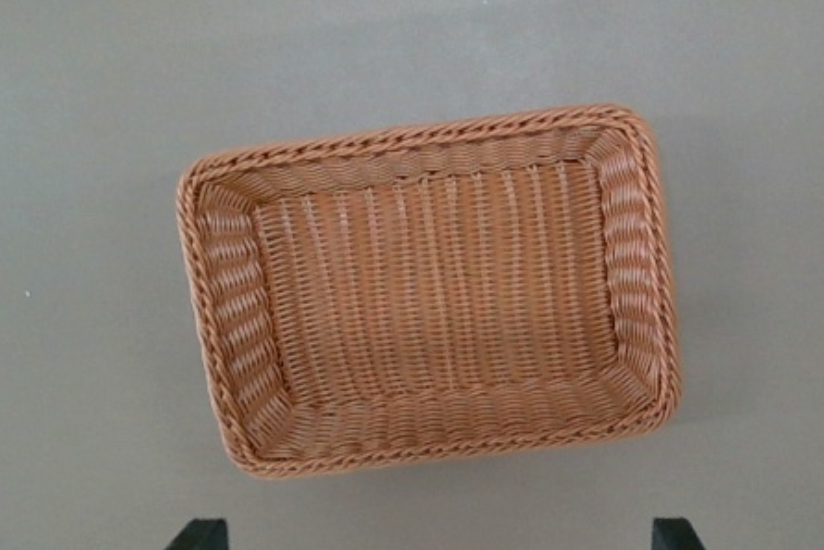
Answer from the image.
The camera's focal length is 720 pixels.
Q1. Grasp planning: width of the brown basket seen at 441,291 in inches?
A1. Approx. 12.9 inches

